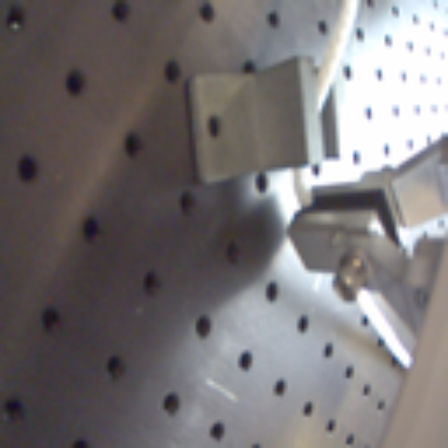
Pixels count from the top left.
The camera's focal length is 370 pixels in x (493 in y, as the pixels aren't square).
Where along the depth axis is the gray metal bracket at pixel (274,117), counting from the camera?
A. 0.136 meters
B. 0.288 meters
A. 0.136 meters

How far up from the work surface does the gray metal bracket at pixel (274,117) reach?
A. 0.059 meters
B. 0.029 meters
B. 0.029 meters

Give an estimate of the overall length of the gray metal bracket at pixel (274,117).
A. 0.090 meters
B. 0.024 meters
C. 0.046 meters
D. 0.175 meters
C. 0.046 meters

